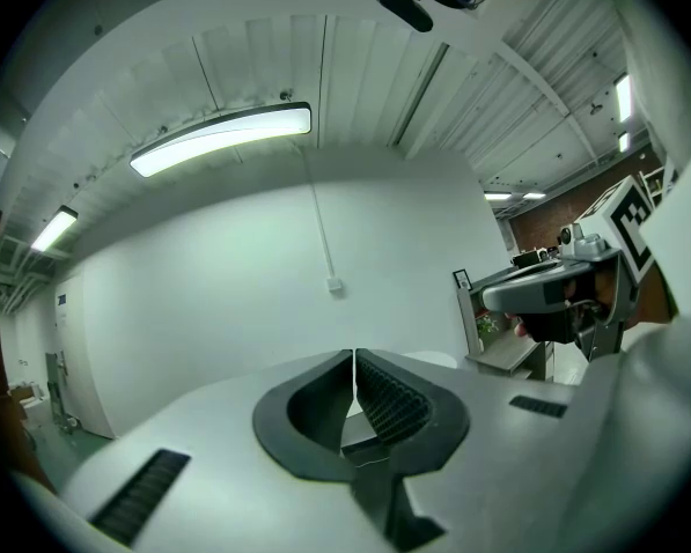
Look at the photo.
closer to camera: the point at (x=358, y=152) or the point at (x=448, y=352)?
point at (x=448, y=352)
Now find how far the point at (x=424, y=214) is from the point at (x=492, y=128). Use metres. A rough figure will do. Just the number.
1.7
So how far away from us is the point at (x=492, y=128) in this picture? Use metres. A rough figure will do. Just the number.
1.3
